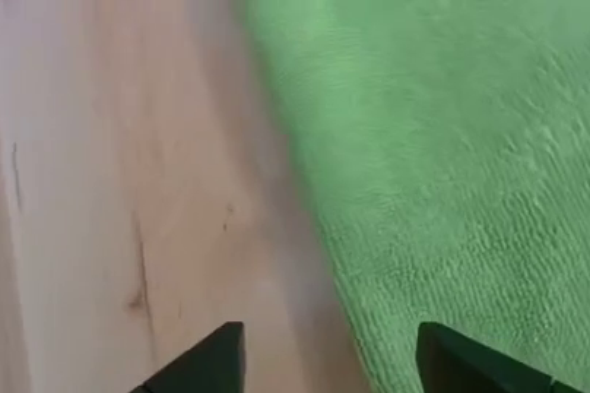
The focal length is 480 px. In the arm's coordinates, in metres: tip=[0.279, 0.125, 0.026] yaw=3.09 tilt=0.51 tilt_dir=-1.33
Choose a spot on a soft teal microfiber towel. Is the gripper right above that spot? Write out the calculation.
Soft teal microfiber towel: pixel (529, 133)
Where the gripper would land: (350, 338)
Offset right in the picture ≈ 0.053 m
Offset up in the picture ≈ 0.061 m
Picture right, in the arm's axes = (cos(yaw), sin(yaw)) = (cos(3.09), sin(3.09)) = (-0.999, 0.052)
Picture up, in the arm's axes = (-sin(yaw), cos(yaw)) = (-0.052, -0.999)
Move = offset right · picture right + offset up · picture up = 0.053 · (-0.999, 0.052) + 0.061 · (-0.052, -0.999) = (-0.056, -0.058) m
Goal = tip + move = (0.279, 0.125) + (-0.056, -0.058) = (0.223, 0.067) m
Length of the move = √((-0.056)² + (-0.058)²) = 0.081 m
Lined up (within 0.02 m)? 0.081 ≥ 0.02, so no
